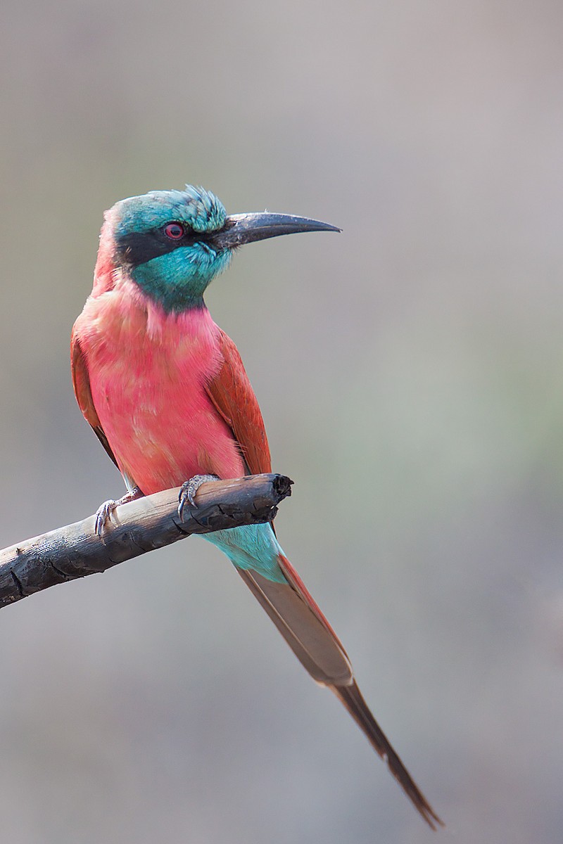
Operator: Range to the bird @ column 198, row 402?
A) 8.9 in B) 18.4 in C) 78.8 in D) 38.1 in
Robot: B) 18.4 in
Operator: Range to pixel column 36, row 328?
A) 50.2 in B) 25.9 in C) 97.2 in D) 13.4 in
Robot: B) 25.9 in
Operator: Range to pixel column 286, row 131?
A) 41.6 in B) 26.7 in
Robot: B) 26.7 in
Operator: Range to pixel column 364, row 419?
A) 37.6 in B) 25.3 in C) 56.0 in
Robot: B) 25.3 in
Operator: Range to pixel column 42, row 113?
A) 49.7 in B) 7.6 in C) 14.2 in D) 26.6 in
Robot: D) 26.6 in
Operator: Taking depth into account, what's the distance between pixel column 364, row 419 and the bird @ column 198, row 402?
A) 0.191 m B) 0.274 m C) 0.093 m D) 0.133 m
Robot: A) 0.191 m
